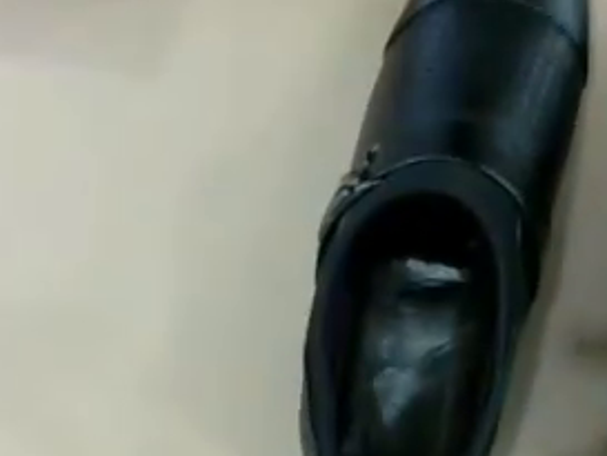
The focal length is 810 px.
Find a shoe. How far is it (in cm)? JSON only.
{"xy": [439, 214], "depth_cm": 25.5}
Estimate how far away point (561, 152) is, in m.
0.290
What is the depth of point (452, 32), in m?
0.291
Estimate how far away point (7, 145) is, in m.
0.404
